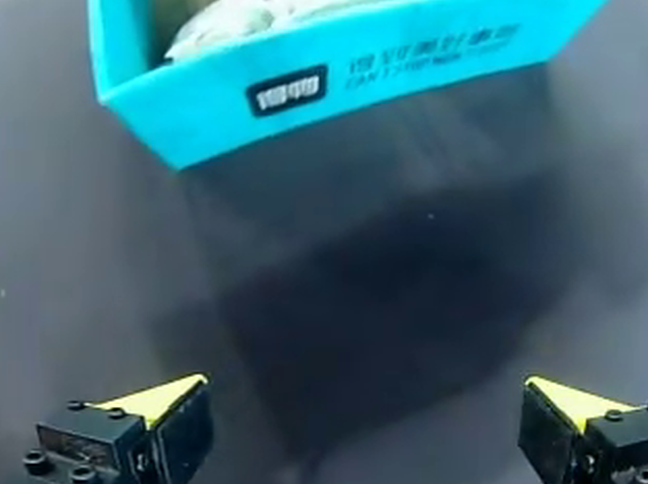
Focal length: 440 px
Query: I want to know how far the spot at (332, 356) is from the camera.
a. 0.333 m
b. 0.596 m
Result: a.
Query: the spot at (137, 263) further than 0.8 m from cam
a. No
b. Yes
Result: a.
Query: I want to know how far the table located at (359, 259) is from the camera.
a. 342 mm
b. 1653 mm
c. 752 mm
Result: a.
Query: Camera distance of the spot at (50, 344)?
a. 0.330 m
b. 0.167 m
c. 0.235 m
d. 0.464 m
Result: a.
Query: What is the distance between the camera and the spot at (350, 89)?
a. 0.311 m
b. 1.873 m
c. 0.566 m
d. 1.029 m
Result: a.
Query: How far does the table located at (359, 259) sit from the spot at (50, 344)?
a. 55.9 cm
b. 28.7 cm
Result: b.
